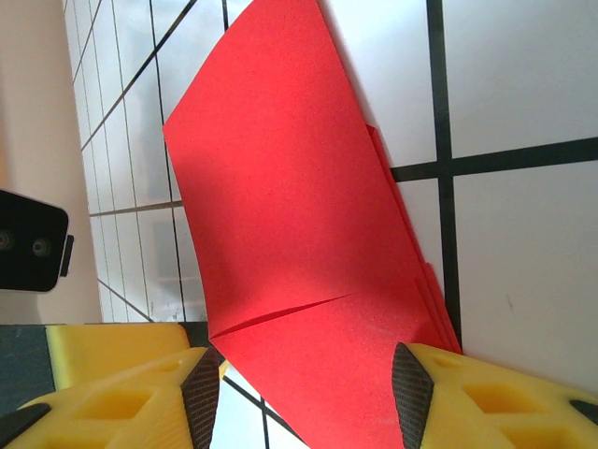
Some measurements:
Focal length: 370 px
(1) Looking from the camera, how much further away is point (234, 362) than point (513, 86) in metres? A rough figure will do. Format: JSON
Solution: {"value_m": 0.09}
